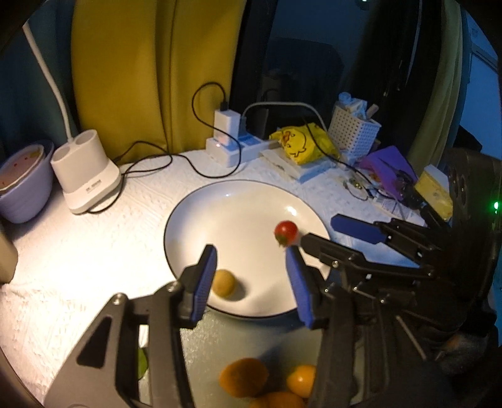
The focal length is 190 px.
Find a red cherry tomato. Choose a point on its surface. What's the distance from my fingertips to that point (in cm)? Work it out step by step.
Where the fingertips would meet: pixel (249, 252), depth: about 13.1 cm
Red cherry tomato: pixel (286, 230), depth: about 20.0 cm
Forward = object depth - fingertip depth = 20.0 - 13.1 = 6.9 cm
Right of the fingertips: about 3.9 cm
Down from the fingertips: about -0.6 cm
Total distance = sqrt(forward^2 + right^2 + down^2) = sqrt(6.9^2 + 3.9^2 + (-0.6)^2) = 7.9 cm
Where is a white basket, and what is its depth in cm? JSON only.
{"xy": [354, 135], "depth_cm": 36.7}
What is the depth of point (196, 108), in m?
0.289
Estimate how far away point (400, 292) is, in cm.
7.3
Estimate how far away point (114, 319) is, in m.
0.051
